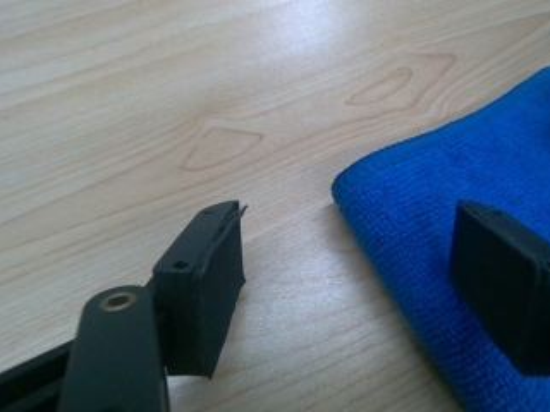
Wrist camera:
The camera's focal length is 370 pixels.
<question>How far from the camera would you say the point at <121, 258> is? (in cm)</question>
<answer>11.8 cm</answer>
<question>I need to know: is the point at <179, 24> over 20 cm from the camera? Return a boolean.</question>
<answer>false</answer>
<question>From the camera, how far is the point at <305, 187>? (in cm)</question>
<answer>13.1 cm</answer>
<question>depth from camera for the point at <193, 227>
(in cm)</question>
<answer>8.3 cm</answer>
